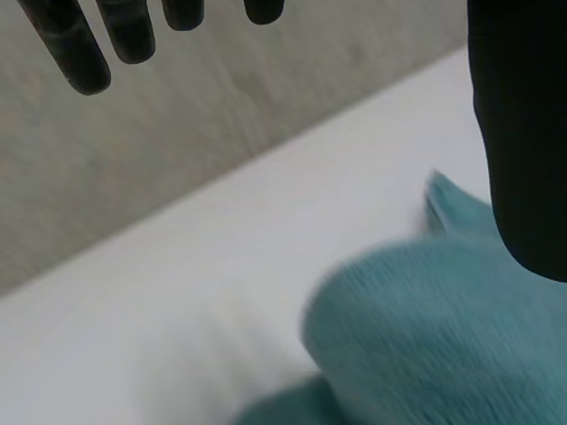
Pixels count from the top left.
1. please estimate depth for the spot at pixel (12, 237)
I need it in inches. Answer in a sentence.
The depth of the spot at pixel (12, 237) is 23.6 in.
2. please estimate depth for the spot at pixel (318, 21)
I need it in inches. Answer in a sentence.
The depth of the spot at pixel (318, 21) is 27.4 in.
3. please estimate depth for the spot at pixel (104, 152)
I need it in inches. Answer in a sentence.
The depth of the spot at pixel (104, 152) is 24.3 in.
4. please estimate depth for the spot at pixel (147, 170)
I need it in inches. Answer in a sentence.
The depth of the spot at pixel (147, 170) is 25.6 in.
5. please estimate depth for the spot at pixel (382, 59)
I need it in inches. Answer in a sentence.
The depth of the spot at pixel (382, 59) is 30.1 in.
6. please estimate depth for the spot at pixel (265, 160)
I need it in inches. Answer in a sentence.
The depth of the spot at pixel (265, 160) is 26.6 in.
